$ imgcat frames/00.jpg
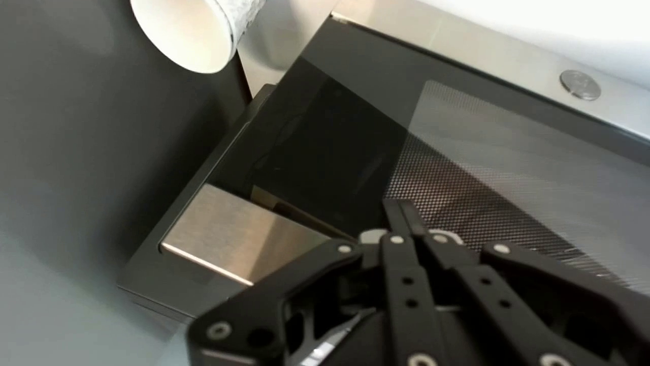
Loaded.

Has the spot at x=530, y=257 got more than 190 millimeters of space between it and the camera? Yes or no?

no

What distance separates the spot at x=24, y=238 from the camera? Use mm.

303 millimeters

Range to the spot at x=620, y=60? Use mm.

308 millimeters

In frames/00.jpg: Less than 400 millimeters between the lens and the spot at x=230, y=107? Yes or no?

no

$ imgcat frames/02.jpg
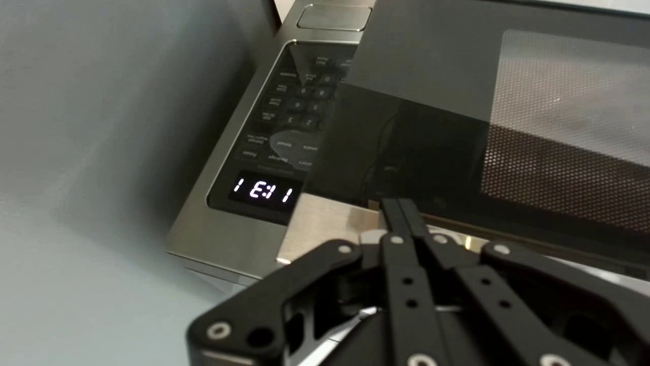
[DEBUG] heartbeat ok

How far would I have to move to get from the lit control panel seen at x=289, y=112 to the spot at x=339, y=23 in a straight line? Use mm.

110 millimeters

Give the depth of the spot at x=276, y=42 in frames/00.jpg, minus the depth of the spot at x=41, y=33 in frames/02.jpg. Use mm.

209 millimeters

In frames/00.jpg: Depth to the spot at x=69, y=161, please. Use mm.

318 millimeters

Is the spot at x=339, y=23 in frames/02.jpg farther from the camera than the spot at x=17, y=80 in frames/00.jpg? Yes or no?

yes

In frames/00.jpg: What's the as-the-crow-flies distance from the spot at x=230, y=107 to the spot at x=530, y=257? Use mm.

448 millimeters

